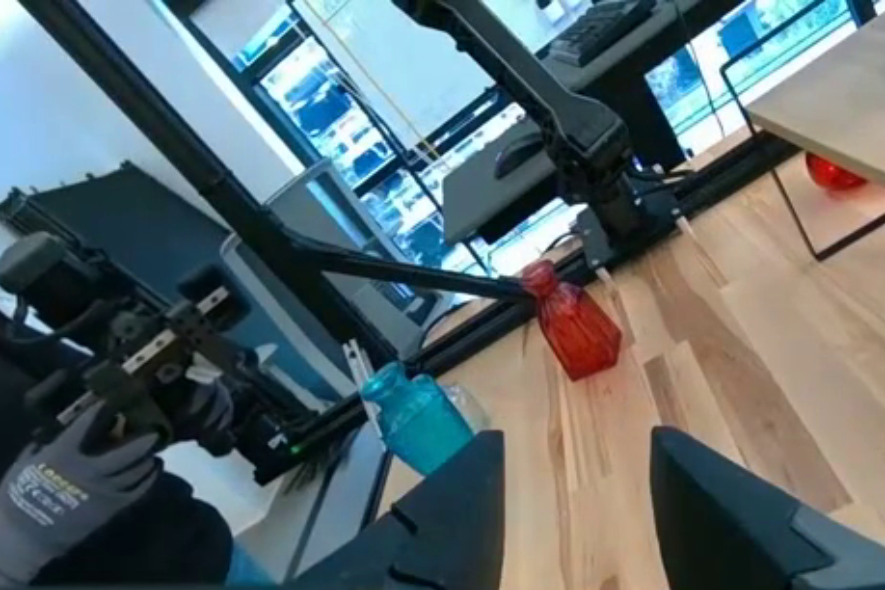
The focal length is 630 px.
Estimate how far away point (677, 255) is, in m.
0.680
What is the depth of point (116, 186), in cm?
323.1
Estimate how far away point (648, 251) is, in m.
0.734
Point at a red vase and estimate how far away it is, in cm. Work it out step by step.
Location: (581, 334)
Endpoints: (536, 260), (603, 368)
Size in pixels = √((603 − 536)² + (368 − 260)²) = 127 px
Physical size ≈ 12.0 cm
Distance from the camera = focal length × physical size / size in pixels = 630 × 12.0 / 127 = 59.5 cm
